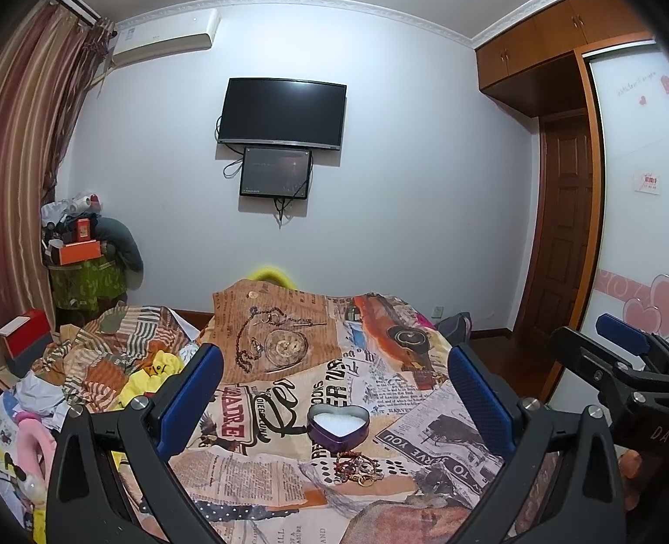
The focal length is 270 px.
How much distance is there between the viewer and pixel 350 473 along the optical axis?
28.5 cm

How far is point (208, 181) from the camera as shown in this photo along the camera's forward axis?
142.8 centimetres

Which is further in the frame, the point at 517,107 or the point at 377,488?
the point at 517,107

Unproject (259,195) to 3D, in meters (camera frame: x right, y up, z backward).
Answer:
(-0.430, 0.438, -1.444)

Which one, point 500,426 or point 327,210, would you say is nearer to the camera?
point 500,426

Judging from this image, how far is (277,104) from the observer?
1.316 meters

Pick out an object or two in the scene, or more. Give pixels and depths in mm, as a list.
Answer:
- bed [422, 429]: 385 mm

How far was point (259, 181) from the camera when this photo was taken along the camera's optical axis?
1.416 m

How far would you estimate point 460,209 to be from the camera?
1.722m

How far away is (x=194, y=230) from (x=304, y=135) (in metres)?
0.877

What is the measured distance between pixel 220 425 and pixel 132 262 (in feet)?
4.998

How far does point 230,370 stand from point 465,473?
61.3 cm

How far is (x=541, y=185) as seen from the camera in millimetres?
1654

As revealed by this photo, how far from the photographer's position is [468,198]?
1.710m

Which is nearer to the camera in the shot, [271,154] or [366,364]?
[366,364]

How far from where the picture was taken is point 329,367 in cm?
61.2

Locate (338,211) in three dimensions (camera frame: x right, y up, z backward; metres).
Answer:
(0.025, 0.366, -1.603)

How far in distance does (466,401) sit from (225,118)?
1670 mm
